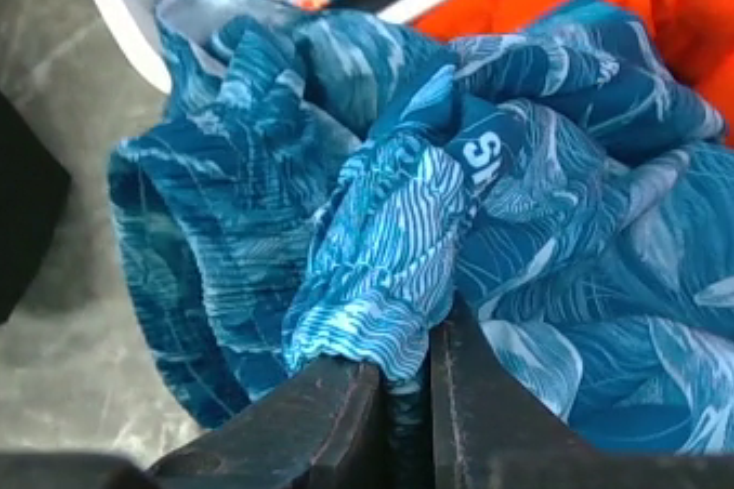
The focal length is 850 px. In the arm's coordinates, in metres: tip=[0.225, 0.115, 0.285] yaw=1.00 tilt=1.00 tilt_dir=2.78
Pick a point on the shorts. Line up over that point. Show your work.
Shorts: pixel (650, 271)
Spot straight below the gripper: (620, 292)
Gap right in the picture ≈ 0.035 m
Gap up in the picture ≈ 0.007 m
Picture right, in the arm's axes = (cos(yaw), sin(yaw)) = (cos(1.00), sin(1.00)) = (0.540, 0.841)
Picture up, in the arm's axes = (-sin(yaw), cos(yaw)) = (-0.841, 0.540)
Move = gap right · picture right + gap up · picture up = 0.035 · (0.540, 0.841) + 0.007 · (-0.841, 0.540) = (0.013, 0.033) m
Goal = tip + move = (0.225, 0.115) + (0.013, 0.033) = (0.238, 0.148) m
Distance to move = √(0.013² + 0.033²) = 0.035 m
Lined up before the move (within 0.02 m)? 0.035 ≥ 0.02, so no
